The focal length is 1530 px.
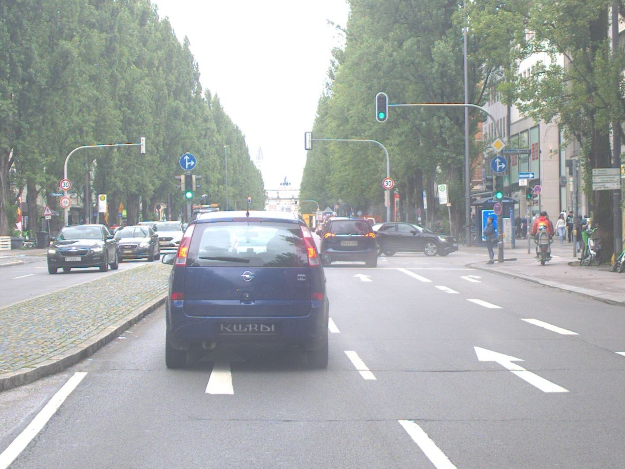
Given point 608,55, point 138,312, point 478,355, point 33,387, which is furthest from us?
point 608,55

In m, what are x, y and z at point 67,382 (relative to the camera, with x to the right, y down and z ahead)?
(-2.31, 1.38, 14.32)

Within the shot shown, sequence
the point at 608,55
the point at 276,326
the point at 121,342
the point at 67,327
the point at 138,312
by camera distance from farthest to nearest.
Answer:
the point at 608,55, the point at 138,312, the point at 67,327, the point at 121,342, the point at 276,326

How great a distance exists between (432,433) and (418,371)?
14.5ft

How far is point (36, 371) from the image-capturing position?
1408 centimetres

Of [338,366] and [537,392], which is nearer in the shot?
[537,392]

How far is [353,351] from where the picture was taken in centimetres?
1791

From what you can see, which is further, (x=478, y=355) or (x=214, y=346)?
(x=478, y=355)

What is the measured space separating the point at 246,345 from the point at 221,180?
40.1m

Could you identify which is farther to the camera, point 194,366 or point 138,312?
point 138,312

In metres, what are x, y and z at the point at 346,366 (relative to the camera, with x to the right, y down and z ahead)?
(0.36, 1.38, 16.10)

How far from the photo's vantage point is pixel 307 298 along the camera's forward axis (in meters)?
14.8

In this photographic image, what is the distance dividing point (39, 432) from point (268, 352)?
14.6 feet

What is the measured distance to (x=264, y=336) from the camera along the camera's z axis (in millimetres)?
14635

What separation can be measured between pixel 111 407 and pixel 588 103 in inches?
1251

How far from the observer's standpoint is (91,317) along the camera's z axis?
2141 centimetres

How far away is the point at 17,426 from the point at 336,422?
7.86 ft

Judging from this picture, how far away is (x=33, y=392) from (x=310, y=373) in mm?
3036

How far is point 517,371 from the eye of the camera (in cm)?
1554

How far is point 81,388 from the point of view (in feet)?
45.7

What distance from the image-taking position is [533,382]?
14.5 metres

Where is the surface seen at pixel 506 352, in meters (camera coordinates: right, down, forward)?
(2.25, 1.36, 17.75)

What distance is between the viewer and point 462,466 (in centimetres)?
949
